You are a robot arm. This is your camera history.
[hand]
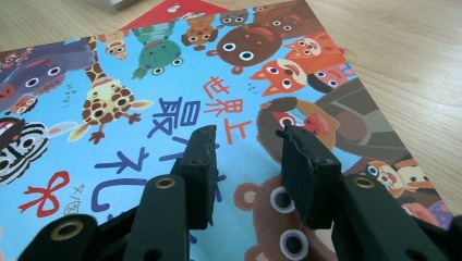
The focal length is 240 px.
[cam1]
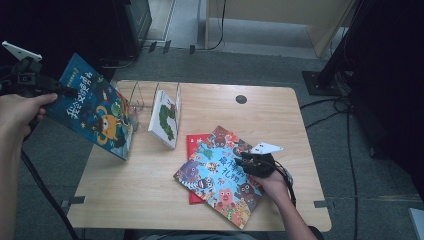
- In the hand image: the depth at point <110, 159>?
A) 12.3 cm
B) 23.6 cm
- A
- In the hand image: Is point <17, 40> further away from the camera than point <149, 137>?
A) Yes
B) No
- A
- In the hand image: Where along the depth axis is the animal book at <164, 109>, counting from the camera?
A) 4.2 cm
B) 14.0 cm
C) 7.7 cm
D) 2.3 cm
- B
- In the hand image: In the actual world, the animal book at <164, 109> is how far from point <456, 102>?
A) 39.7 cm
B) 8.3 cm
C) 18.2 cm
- C
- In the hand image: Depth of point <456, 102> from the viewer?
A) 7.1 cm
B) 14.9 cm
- B
